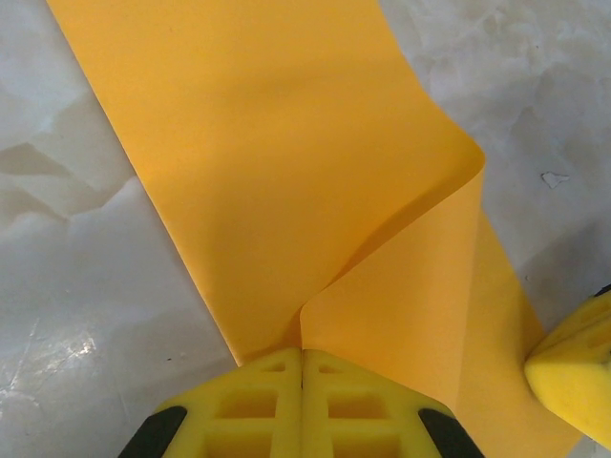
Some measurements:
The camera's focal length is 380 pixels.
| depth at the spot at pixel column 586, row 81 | 17 cm |
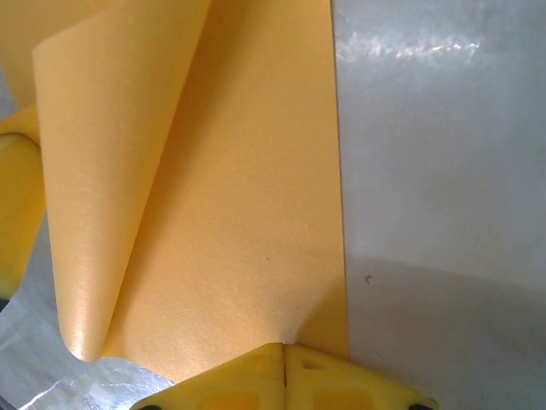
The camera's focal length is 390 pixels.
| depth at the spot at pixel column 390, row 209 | 6 cm |
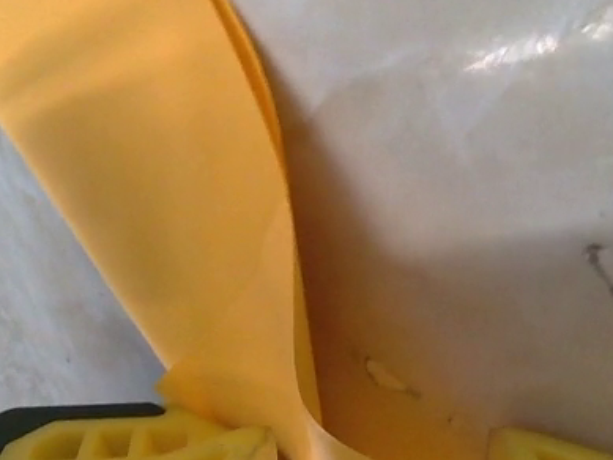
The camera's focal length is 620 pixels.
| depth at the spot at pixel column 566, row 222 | 7 cm |
